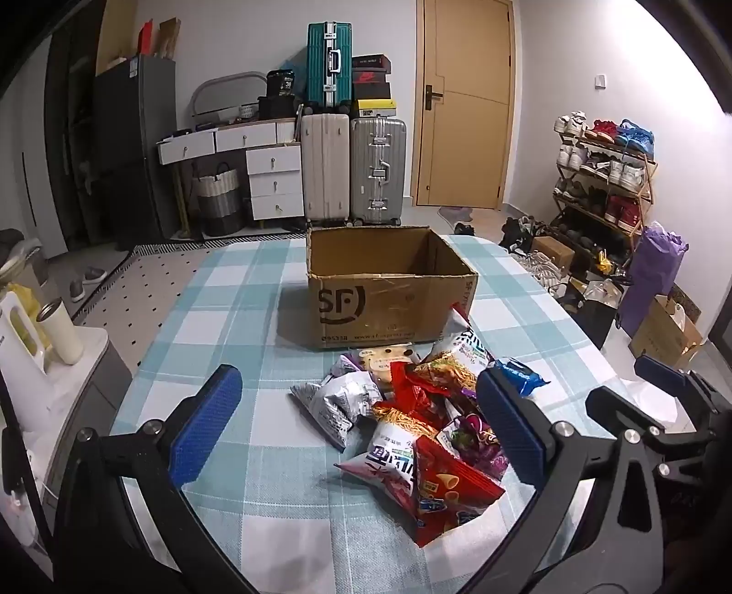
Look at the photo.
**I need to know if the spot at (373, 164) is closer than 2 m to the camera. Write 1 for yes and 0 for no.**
1

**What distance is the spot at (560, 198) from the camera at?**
1.39 m

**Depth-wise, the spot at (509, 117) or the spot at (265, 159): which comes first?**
the spot at (265, 159)

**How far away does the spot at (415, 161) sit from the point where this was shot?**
2.13 m

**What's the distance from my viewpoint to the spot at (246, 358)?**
0.33 m

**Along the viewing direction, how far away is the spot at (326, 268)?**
0.45 m

